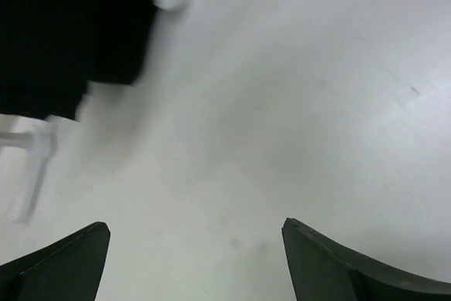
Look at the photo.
Input: Compute the distance between the fingertips and the black cloth at pixel <30, 55>. Report lengths in centimeters. Digits only.
Output: 24.8
